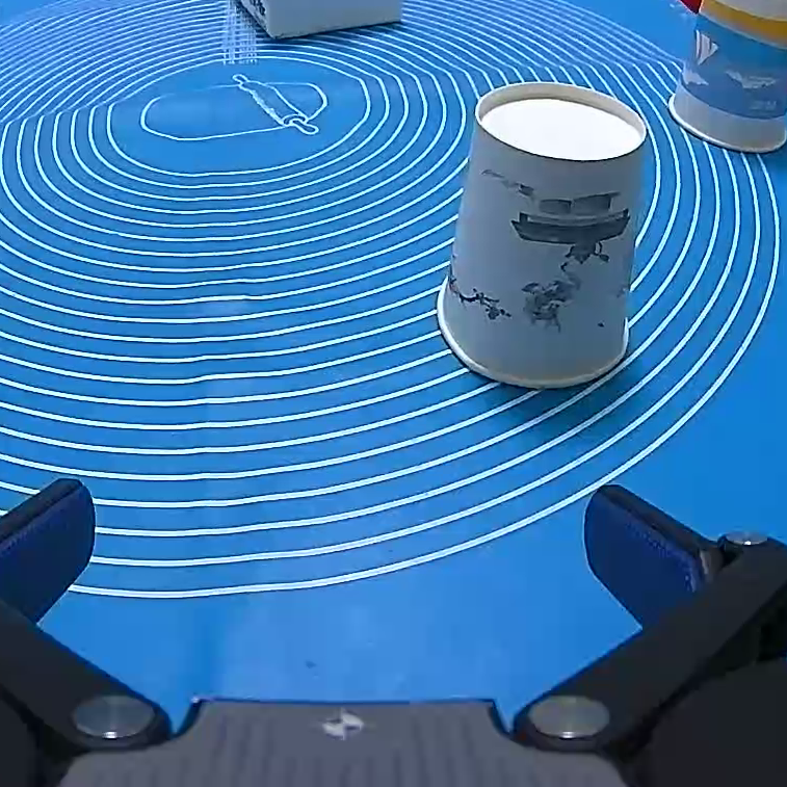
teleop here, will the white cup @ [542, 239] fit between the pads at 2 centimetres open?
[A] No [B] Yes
A
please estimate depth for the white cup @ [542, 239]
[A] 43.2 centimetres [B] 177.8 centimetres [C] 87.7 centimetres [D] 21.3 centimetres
D
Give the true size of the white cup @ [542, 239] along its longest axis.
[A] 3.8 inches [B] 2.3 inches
A
